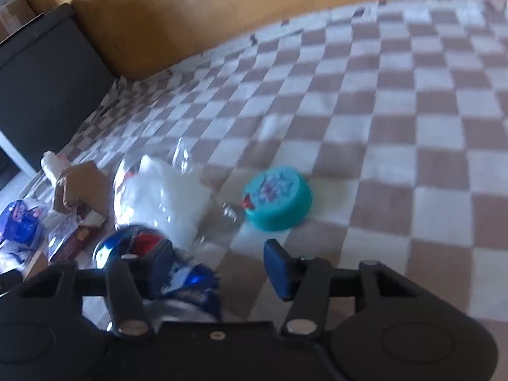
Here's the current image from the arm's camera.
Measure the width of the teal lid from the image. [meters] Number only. 0.047
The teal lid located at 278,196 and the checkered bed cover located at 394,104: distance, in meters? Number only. 0.136
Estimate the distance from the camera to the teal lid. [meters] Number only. 0.189
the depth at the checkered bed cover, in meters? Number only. 0.210
